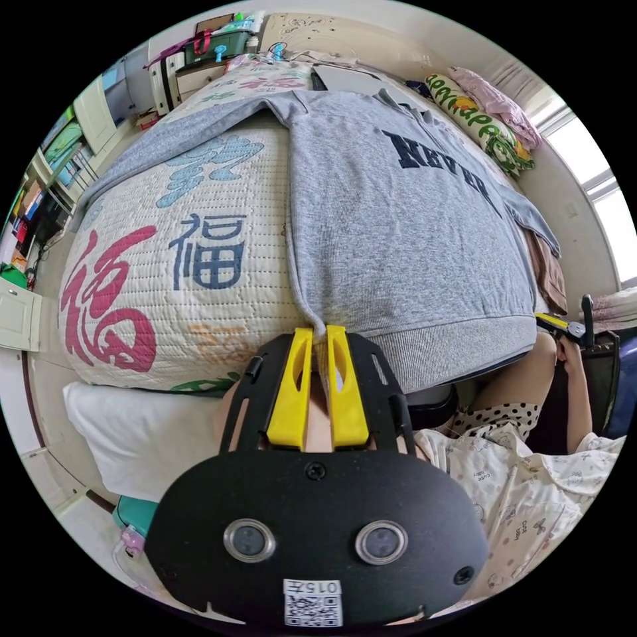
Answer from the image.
Please tell me the depth of the spot at x=456, y=282 as seen from the camera. Tell me briefly. Estimated at 9.3 inches.
How far back from the lens is the spot at x=428, y=253? Tell me briefly. Looks like 9.0 inches.
Compute the norm of the vector from the spot at x=428, y=253 to the spot at x=360, y=225. Tell me briefly. Looks like 4.3 inches.
What's the depth to the spot at x=292, y=215? Answer in a sentence. It's roughly 7.7 inches from the lens.
How far are the spot at x=196, y=196 and the spot at x=456, y=282 from each other? Tell me briefly. Somewhere around 15.8 inches.
Depth to the spot at x=360, y=225, please. Tell me briefly. Around 8.3 inches.
distance from camera to the spot at x=464, y=223? Answer in a sentence. It's roughly 10.5 inches from the lens.
